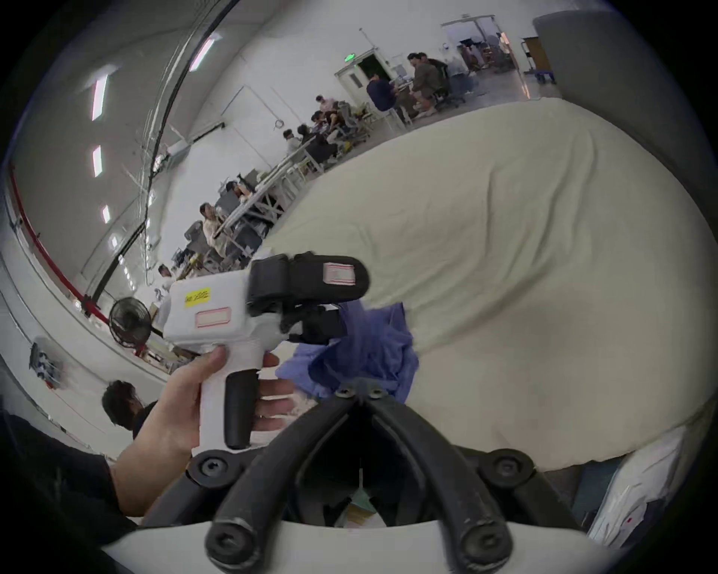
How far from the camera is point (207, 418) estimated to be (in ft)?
0.43

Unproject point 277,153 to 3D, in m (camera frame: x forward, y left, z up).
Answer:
(6.834, 3.161, 5.192)

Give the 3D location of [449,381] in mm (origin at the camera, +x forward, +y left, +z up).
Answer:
(261, -126, -132)

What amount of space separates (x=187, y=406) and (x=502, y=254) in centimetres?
48.0

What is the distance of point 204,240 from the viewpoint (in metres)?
2.35

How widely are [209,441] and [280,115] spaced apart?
8559 millimetres

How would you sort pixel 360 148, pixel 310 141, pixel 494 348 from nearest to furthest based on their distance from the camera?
pixel 494 348, pixel 310 141, pixel 360 148

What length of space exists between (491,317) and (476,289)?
0.188ft

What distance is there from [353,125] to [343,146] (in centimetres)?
53.5

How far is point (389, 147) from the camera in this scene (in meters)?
1.05

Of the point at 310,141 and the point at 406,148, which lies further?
the point at 310,141

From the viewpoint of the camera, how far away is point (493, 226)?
0.36 metres

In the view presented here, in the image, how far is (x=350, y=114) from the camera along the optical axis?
3.55m

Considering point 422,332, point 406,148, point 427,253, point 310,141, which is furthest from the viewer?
point 310,141

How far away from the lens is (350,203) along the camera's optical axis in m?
0.80

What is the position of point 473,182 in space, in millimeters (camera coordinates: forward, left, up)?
(470, -305, 280)

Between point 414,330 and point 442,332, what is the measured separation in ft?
0.16

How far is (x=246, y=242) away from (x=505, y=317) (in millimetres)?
2902

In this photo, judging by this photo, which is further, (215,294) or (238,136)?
(238,136)

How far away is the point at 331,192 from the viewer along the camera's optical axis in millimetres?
1050

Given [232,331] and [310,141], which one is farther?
[310,141]

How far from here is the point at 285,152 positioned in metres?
6.75

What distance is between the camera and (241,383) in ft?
0.50
